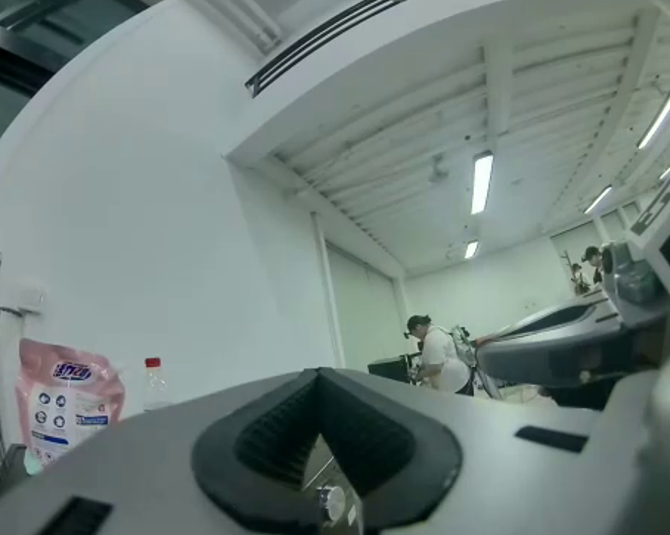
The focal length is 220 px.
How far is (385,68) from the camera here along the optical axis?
99.4 centimetres

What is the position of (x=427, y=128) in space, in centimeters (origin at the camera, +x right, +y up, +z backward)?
(86.1, 124.1, -174.7)

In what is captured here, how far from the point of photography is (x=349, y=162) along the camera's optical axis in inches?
81.51

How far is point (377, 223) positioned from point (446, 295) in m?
2.72

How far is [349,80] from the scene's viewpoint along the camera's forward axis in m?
1.04

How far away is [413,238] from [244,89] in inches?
138.37

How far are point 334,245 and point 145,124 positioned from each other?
2.48 meters

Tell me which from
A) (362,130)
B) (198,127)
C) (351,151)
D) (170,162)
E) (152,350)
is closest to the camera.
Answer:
(152,350)

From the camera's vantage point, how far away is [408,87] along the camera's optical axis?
135.9cm

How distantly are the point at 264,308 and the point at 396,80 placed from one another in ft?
5.38

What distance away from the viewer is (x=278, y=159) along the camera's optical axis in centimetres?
185.4

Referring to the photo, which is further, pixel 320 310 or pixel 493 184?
pixel 493 184

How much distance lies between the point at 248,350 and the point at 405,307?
4224 millimetres

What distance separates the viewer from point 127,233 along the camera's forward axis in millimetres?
696

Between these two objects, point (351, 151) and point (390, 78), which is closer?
point (390, 78)

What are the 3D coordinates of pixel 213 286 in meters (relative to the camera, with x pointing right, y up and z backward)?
(-0.625, -0.105, -1.043)

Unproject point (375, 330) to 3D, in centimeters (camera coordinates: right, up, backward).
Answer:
(63.4, -98.5, -338.9)

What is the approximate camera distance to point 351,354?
8.152 ft

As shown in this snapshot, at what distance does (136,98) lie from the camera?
766mm

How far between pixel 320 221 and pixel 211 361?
188.9 cm

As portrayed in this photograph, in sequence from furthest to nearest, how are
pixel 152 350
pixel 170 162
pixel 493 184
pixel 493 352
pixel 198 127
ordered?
pixel 493 184
pixel 198 127
pixel 170 162
pixel 152 350
pixel 493 352

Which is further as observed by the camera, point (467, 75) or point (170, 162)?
point (467, 75)

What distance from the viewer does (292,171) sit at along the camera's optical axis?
203.3cm
